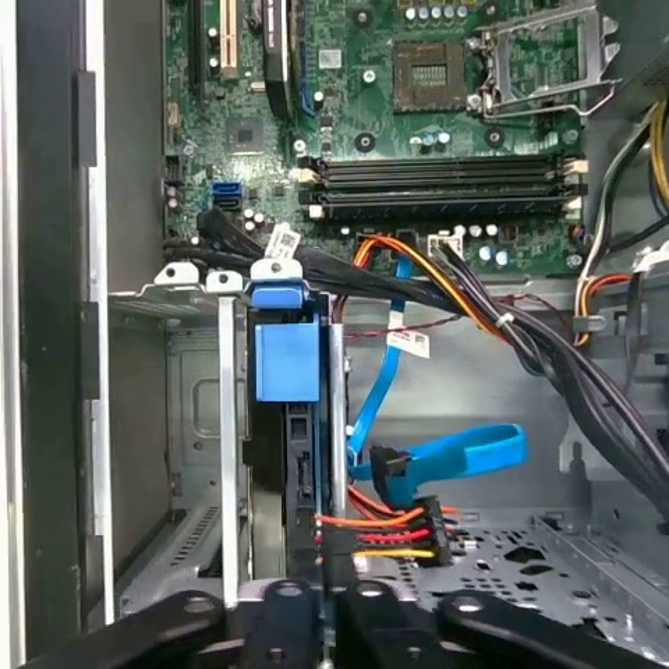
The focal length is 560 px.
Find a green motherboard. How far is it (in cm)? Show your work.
Pixel: (385, 70)
Edges: (166, 137), (581, 137)
Size in pixels = 581 − 166 = 415 px
Real size ≈ 24.2 cm
Distance from the camera = focal length × real size ÷ size in pixels = 560 × 24.2 ÷ 415 = 32.7 cm
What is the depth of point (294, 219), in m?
0.33
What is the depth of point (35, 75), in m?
0.17
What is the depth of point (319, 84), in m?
0.33
